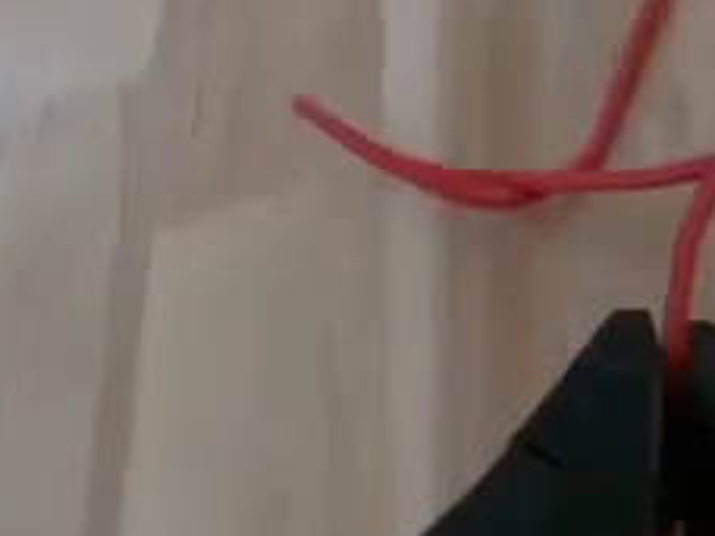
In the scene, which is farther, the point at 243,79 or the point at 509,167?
the point at 243,79

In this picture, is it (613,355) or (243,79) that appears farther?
(243,79)

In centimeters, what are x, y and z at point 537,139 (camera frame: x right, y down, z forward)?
(2.3, -1.7, 13.0)

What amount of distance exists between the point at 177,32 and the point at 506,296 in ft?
0.292

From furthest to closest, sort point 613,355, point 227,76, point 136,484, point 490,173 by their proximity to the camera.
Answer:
point 227,76, point 136,484, point 490,173, point 613,355

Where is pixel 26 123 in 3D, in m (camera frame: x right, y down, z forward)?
(-0.059, -0.027, 0.201)

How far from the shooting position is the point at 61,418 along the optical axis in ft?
0.541

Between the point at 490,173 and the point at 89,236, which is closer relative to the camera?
the point at 490,173

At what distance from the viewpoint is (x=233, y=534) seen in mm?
137

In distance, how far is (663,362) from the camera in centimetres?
9.1

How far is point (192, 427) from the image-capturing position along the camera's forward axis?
14.8 centimetres

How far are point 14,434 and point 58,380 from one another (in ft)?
0.034

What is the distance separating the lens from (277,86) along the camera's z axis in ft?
0.536

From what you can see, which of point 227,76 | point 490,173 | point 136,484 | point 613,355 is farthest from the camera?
point 227,76

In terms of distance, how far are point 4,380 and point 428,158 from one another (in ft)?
0.264

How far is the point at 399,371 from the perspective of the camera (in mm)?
130

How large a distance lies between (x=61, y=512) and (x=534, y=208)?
8.1cm

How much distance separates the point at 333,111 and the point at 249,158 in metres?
0.016

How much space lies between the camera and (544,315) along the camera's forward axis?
0.394 ft

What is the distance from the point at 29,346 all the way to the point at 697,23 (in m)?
0.116

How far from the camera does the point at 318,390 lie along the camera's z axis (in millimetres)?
137

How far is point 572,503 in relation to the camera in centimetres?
6.6

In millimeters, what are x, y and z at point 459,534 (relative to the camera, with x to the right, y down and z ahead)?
(6, 16, 63)
